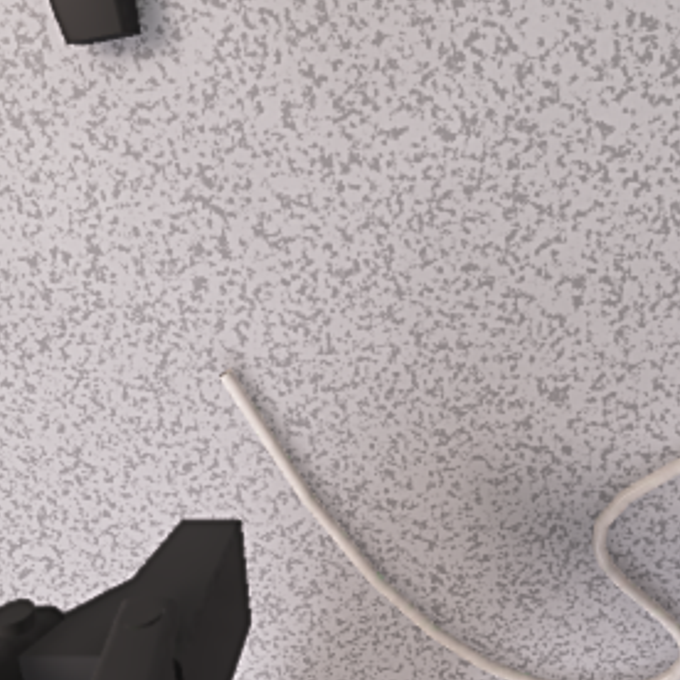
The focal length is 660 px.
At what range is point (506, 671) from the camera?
0.181 meters

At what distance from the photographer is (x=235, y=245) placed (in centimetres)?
15.0

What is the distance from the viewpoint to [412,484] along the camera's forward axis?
167 mm

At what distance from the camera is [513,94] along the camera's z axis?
0.131 metres

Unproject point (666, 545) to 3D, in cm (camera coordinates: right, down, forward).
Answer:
(8.4, 5.3, 16.4)

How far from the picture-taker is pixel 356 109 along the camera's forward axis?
0.136 m

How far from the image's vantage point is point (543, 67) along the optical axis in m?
0.128

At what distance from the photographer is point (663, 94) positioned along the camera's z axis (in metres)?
0.127

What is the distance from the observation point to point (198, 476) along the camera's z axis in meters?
0.173

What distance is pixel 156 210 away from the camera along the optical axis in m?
0.149
